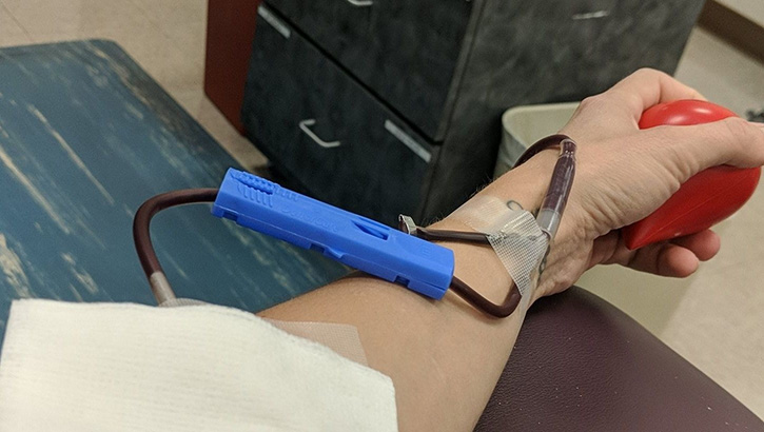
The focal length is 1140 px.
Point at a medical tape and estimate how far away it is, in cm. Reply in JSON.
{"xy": [508, 236], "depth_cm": 47.3}
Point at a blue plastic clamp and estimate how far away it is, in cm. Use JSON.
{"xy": [334, 234], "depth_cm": 41.5}
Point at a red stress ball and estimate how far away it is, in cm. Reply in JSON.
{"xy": [697, 190], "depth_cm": 53.0}
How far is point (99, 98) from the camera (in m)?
0.678
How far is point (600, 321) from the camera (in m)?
0.534
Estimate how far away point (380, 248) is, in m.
0.423
